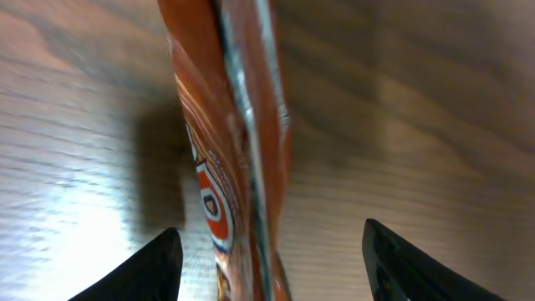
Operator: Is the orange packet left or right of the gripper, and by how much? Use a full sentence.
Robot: I need to move sideways to line up with the orange packet, and the move is 1.2 cm left.
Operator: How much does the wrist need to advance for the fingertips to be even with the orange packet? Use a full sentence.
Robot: The along-axis distance from the fingertips to the orange packet works out to 0.9 cm.
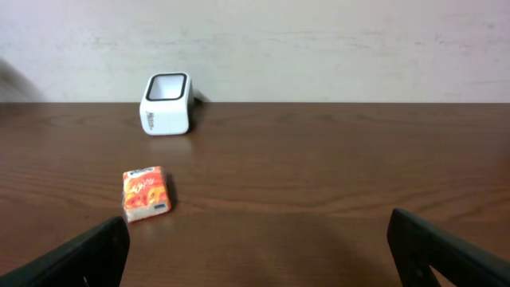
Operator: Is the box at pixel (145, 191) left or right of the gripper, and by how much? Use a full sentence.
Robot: I need to move sideways to line up with the box, and the move is 13.3 cm left.
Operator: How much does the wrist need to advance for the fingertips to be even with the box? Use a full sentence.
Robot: The along-axis distance from the fingertips to the box works out to 19.0 cm.
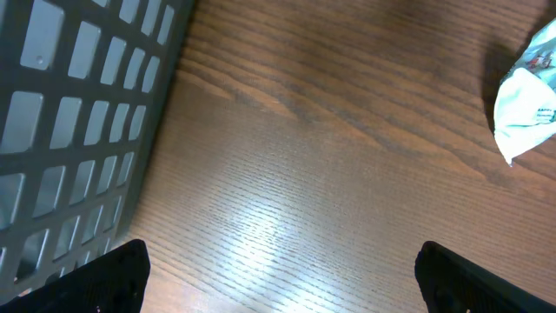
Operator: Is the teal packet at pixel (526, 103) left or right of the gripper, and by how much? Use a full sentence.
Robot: I need to move sideways to line up with the teal packet at pixel (526, 103), and the move is 17.5 cm right.
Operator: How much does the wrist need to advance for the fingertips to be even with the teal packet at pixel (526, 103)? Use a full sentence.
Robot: The along-axis distance from the fingertips to the teal packet at pixel (526, 103) works out to 12.4 cm.
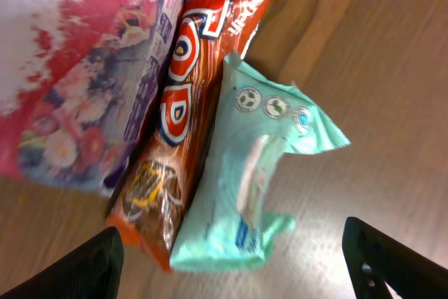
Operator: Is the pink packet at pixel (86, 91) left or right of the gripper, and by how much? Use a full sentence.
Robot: I need to move sideways to line up with the pink packet at pixel (86, 91), and the move is 5.5 cm left.
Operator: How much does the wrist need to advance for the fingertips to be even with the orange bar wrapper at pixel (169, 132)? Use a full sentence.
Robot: The along-axis distance from the fingertips to the orange bar wrapper at pixel (169, 132) works out to 5.9 cm.
